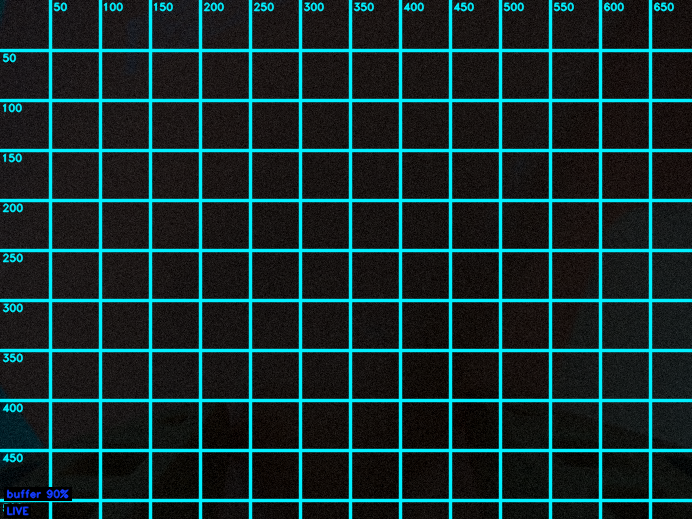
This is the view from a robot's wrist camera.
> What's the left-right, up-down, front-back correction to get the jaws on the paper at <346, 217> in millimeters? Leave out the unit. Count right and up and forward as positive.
0, 41, 12
